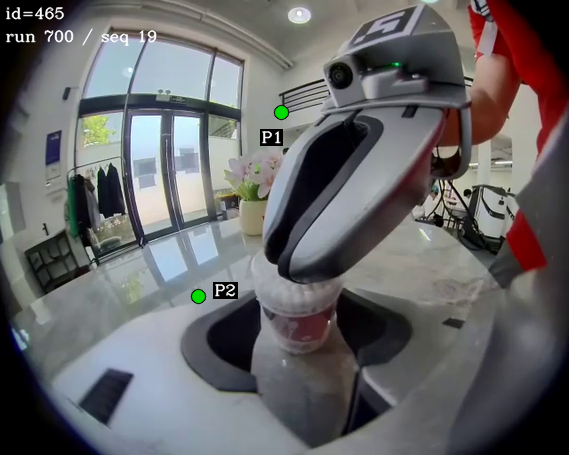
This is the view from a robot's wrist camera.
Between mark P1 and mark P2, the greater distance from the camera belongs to mark P1.
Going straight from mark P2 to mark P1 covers 4.61m.
